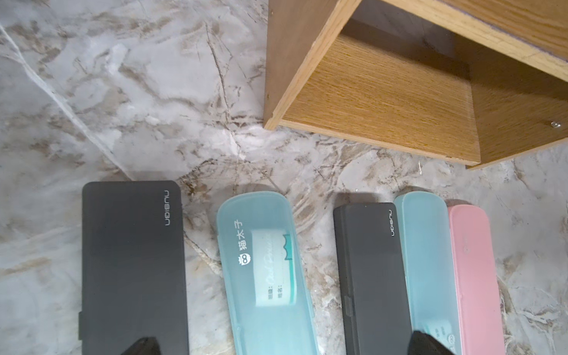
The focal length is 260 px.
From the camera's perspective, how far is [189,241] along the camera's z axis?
23.1cm

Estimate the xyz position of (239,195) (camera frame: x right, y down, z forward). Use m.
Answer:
(-0.042, 0.017, 0.241)

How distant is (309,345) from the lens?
22.7 cm

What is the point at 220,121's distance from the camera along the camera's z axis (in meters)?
0.271

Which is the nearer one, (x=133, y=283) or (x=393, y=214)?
(x=133, y=283)

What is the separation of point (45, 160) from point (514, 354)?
57.7 centimetres

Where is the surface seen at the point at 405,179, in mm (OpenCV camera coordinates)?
(158, 5, 338)

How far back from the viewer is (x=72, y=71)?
0.772 feet

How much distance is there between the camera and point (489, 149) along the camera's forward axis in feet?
1.163

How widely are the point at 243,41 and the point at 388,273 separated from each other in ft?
0.935

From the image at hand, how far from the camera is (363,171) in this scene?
12.50 inches

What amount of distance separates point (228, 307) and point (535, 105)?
15.79 inches

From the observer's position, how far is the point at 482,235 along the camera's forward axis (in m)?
0.342

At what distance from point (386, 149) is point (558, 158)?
39.1 cm

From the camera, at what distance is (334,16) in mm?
155

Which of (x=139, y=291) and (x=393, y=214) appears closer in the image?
(x=139, y=291)

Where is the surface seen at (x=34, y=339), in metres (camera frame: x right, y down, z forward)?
(-0.183, 0.111, 0.179)

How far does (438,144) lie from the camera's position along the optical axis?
0.342 metres

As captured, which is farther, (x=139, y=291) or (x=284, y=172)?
(x=284, y=172)

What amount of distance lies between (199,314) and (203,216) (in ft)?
0.270

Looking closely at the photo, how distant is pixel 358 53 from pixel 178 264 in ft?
0.976

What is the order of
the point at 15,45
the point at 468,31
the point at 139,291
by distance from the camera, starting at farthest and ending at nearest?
the point at 15,45, the point at 139,291, the point at 468,31

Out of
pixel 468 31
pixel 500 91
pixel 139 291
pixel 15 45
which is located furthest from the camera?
pixel 500 91
